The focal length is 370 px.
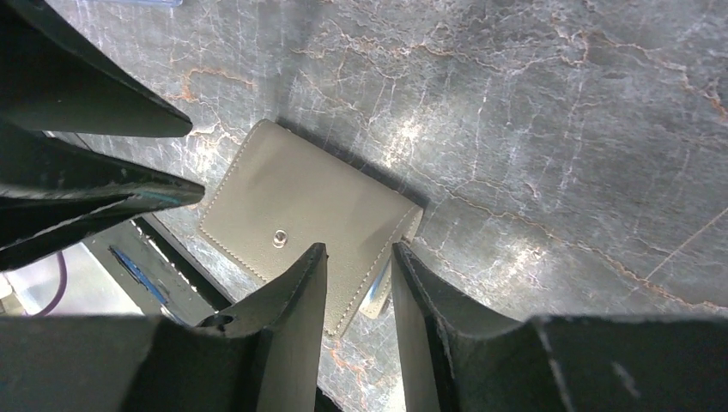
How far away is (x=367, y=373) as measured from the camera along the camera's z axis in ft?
0.796

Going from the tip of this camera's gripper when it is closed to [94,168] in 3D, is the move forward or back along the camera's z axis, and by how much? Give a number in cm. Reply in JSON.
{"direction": "back", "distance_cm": 3.1}

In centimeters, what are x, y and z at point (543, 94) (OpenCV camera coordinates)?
(6.7, -4.2, 13.7)

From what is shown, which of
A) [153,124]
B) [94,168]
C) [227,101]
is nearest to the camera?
[94,168]

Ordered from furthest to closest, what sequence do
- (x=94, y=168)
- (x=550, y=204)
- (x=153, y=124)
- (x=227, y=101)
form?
(x=227, y=101), (x=153, y=124), (x=550, y=204), (x=94, y=168)

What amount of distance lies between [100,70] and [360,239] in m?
0.121

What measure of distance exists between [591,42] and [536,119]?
3.0 cm

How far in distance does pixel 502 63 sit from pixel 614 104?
0.041m

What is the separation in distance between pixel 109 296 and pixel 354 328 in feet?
1.261

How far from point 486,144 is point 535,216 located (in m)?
0.036

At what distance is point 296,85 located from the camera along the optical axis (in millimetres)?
198

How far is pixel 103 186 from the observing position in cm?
12.0

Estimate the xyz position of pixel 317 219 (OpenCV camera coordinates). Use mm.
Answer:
(-22, 6, 182)

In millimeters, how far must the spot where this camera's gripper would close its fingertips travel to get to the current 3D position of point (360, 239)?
24

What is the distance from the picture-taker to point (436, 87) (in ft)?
0.517

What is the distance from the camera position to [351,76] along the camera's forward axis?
179 millimetres

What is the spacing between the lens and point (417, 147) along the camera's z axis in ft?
0.562

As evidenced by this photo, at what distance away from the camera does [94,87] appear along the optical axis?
0.450 feet

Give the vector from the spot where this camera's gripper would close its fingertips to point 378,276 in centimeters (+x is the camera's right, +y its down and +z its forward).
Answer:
(0.9, 1.5, 2.5)

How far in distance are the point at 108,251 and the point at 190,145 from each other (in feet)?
0.765

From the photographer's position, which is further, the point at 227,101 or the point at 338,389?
the point at 338,389

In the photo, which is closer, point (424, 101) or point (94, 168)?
point (94, 168)

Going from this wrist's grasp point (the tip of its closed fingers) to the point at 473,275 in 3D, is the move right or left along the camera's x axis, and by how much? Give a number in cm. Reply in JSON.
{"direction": "right", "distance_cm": 5.4}

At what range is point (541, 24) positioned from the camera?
0.130m

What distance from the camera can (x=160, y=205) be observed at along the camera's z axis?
0.163 metres

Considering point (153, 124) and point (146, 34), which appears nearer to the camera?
point (153, 124)

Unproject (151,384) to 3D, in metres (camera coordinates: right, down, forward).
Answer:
(-0.018, 0.015, 0.032)
